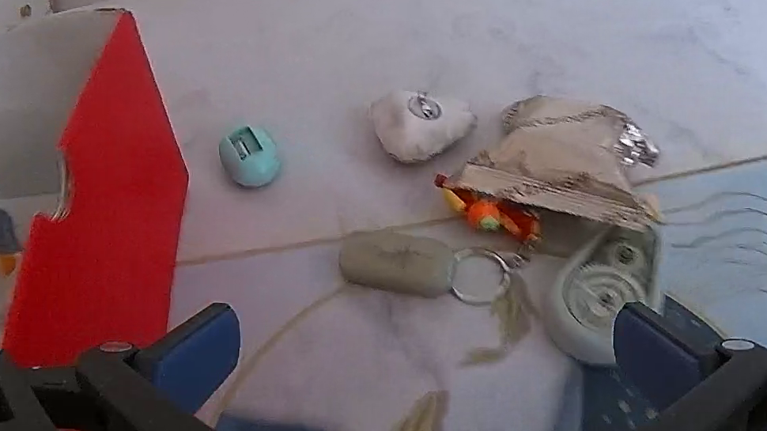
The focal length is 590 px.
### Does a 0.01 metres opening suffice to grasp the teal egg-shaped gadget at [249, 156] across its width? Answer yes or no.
no

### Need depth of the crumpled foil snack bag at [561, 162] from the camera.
27.1 centimetres

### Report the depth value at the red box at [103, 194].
19.5 centimetres

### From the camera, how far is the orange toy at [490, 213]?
27.5 centimetres

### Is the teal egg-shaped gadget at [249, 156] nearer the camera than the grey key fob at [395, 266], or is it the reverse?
the grey key fob

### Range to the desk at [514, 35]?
41.8 centimetres

